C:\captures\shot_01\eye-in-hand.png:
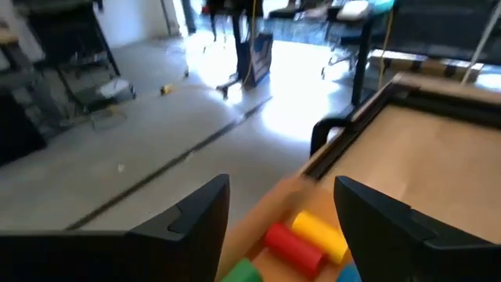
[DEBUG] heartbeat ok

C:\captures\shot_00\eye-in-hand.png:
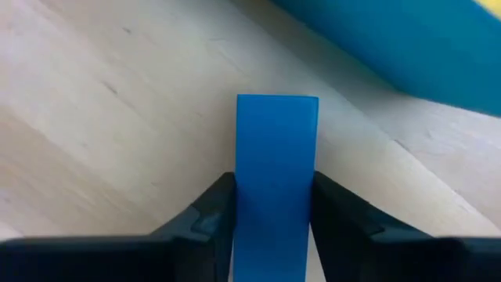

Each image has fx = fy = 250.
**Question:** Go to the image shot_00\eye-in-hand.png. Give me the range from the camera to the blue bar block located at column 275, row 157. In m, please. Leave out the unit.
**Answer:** 0.09

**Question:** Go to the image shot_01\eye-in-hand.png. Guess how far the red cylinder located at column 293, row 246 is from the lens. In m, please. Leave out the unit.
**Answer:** 0.25

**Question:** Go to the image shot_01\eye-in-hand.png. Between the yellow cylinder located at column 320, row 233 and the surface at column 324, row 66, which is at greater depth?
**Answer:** surface at column 324, row 66

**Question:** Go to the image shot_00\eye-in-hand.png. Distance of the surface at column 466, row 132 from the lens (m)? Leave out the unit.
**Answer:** 0.10

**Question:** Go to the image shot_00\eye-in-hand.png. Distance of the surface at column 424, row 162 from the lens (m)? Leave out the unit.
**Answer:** 0.10

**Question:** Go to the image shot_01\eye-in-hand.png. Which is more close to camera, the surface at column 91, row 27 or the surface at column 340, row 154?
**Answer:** surface at column 340, row 154

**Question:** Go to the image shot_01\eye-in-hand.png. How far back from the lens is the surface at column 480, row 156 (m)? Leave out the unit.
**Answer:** 0.38

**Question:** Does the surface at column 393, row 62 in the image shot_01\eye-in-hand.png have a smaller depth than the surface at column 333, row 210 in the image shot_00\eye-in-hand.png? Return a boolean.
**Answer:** false

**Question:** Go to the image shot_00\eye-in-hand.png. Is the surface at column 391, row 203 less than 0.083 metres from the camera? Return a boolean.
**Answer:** false

